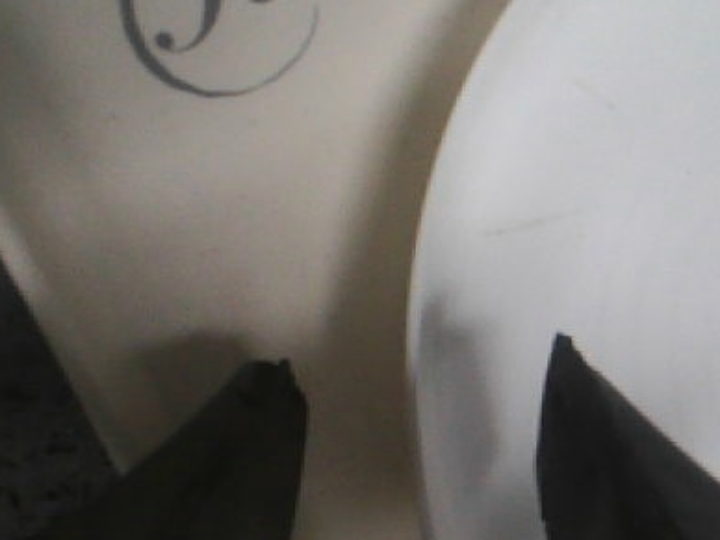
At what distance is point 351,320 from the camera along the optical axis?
13.9cm

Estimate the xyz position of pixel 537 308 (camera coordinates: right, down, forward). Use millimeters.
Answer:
(29, 6, 147)

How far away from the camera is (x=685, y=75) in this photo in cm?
15.9

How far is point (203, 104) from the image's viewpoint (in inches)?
5.40

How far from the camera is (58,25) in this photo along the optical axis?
133 mm

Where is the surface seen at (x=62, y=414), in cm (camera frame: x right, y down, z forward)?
(-4.1, 2.0, 13.1)

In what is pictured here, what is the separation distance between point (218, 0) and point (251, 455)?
2.81 inches

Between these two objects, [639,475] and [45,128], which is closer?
[639,475]

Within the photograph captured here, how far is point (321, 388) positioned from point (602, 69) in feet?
0.236

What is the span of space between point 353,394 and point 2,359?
0.049 m

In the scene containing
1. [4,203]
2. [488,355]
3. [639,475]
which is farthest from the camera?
[488,355]

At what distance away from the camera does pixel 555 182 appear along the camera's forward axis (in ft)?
0.490

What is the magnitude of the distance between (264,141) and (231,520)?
6.1 centimetres

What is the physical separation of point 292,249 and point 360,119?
23mm

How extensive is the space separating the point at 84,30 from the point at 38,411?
0.054 metres

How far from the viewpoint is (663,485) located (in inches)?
3.53

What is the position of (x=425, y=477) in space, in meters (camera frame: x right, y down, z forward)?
(0.010, 0.031, 0.136)

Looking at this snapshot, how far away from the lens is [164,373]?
0.132 meters

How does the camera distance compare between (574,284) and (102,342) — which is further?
(574,284)

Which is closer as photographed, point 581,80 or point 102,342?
point 102,342

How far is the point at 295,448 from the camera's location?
0.408 ft

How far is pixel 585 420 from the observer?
110mm

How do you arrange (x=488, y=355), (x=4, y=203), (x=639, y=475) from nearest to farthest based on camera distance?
(x=639, y=475), (x=4, y=203), (x=488, y=355)
